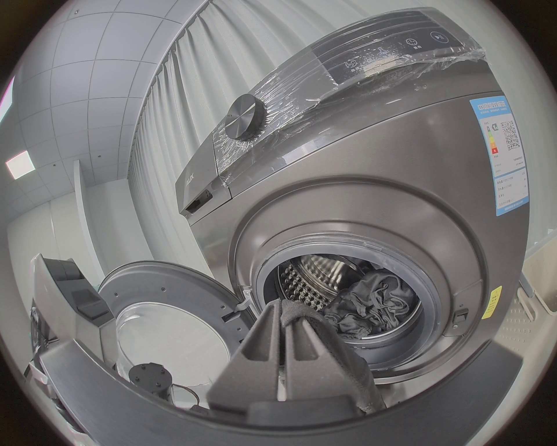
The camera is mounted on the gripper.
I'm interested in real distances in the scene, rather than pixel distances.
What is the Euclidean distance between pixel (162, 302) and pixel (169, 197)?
165.2 cm

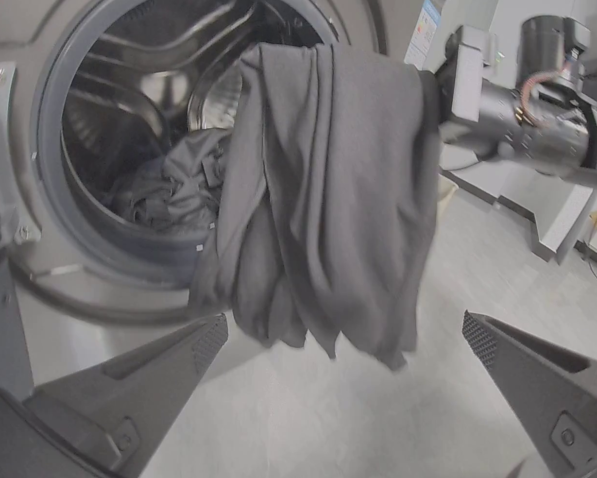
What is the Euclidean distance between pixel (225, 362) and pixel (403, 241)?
50.3 cm

